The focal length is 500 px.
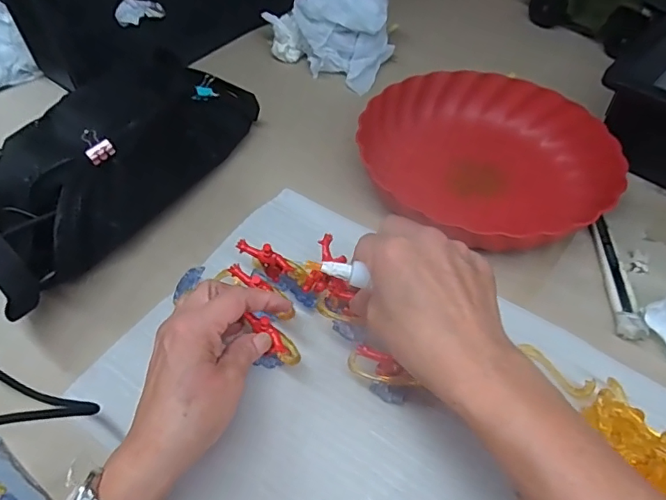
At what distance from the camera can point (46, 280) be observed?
0.377m

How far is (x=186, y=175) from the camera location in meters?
0.486

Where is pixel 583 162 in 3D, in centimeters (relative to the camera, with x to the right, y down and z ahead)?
(25.3, -8.8, 51.2)

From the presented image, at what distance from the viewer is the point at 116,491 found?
0.264 meters

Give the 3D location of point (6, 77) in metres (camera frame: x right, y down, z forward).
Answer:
(-0.394, -0.207, 0.611)

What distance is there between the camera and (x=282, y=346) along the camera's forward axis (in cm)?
35.7

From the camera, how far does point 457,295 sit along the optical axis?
0.271m

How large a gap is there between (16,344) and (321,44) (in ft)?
1.478

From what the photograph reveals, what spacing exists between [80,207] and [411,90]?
358mm

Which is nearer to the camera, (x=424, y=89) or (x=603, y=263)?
(x=603, y=263)

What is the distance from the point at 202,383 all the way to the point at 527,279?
294mm

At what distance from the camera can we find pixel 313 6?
22.93 inches

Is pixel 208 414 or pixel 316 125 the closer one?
pixel 208 414

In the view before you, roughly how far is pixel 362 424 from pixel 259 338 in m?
0.098

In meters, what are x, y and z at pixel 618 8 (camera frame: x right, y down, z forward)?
(0.345, -0.290, 0.624)

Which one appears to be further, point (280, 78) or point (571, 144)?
point (280, 78)

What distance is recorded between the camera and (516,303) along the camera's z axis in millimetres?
421

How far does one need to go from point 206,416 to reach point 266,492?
0.079 metres

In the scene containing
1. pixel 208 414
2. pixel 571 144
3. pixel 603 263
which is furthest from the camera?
pixel 571 144

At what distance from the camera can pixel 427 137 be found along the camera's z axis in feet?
1.833

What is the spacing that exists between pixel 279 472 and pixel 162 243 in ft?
0.793

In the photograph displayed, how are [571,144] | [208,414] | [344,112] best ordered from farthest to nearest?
[344,112] → [571,144] → [208,414]

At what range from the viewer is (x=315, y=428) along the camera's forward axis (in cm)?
35.3
